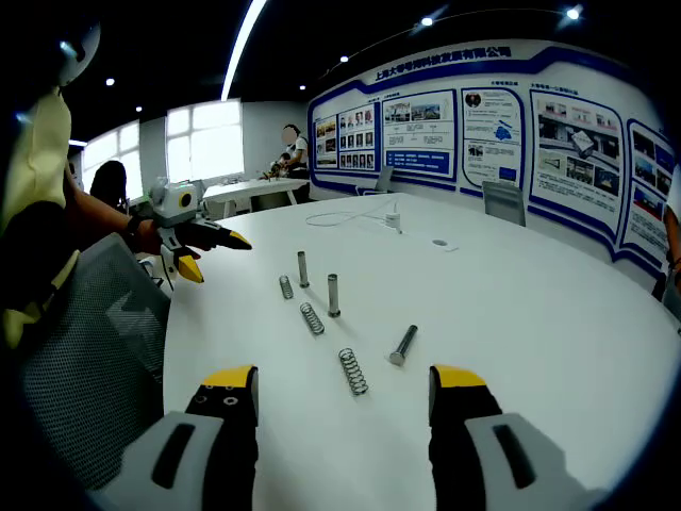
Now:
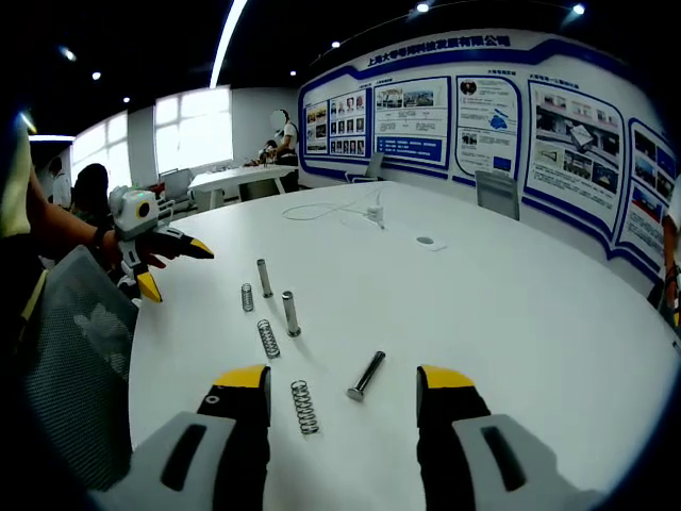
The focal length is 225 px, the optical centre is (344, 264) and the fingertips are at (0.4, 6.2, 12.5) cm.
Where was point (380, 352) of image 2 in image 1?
[413, 326]
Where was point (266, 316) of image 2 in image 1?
[307, 301]
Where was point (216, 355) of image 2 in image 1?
[256, 340]
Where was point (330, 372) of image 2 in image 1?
[370, 343]
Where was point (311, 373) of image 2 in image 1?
[354, 344]
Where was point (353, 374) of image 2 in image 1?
[391, 343]
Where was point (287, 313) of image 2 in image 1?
[331, 295]
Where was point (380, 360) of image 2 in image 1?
[414, 332]
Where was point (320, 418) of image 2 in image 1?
[367, 381]
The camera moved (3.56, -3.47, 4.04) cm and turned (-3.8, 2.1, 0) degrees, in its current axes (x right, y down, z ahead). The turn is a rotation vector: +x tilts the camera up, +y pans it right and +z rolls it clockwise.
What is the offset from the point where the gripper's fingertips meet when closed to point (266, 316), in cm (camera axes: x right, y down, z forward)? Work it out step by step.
In image 1: (307, 301)
Lens distortion: too large to triangulate
Depth ≈ 27.8 cm
Right of the camera ≈ -10.3 cm
Down from the camera ≈ 6.9 cm
From the fingertips = (right, down, depth) - fingertips = (-10.3, 6.9, 27.8) - (0.4, 6.2, 12.5) = (-10.7, 0.7, 15.3) cm
If I closed now, would that point be between the fingertips? no
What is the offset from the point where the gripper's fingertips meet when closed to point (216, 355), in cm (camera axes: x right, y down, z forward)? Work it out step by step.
In image 1: (256, 340)
Lens distortion: too large to triangulate
Depth ≈ 21.5 cm
Right of the camera ≈ -14.9 cm
Down from the camera ≈ 10.5 cm
From the fingertips = (right, down, depth) - fingertips = (-14.9, 10.5, 21.5) - (0.4, 6.2, 12.5) = (-15.3, 4.3, 9.0) cm
If I closed now, would that point be between the fingertips? no
